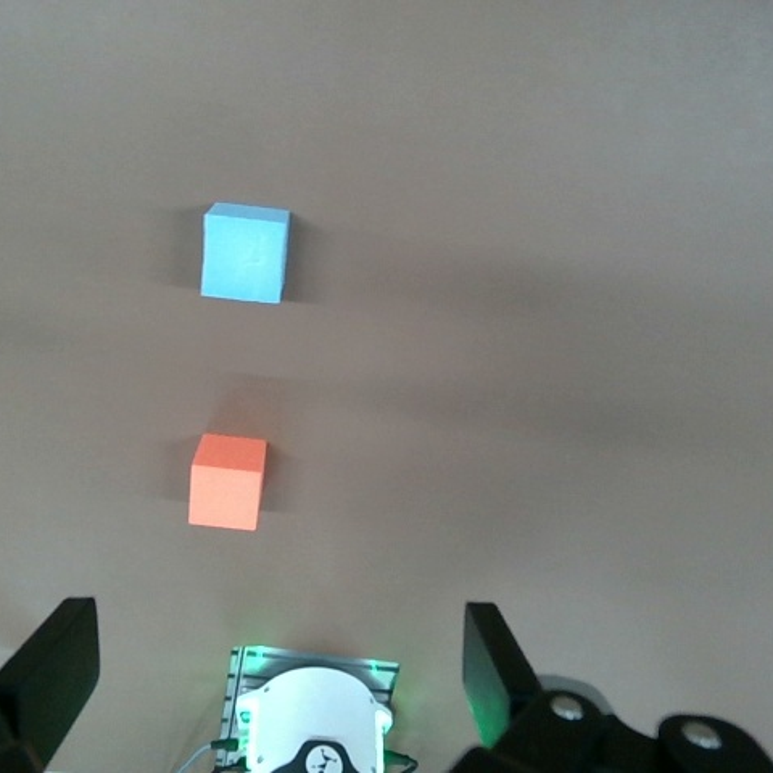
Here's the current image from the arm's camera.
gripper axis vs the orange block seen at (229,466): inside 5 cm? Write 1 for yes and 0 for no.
0

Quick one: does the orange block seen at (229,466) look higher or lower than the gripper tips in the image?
Higher.

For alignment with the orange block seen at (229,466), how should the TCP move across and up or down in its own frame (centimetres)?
7.2 cm left; 5.2 cm down.

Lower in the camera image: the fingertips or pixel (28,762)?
Pixel (28,762).

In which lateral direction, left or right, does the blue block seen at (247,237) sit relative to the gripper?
Left.

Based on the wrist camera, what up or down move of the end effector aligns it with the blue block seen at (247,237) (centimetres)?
13.5 cm up.

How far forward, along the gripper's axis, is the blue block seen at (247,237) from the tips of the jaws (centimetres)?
Around 30.7 cm.

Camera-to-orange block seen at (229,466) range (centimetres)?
Around 54.5 cm.

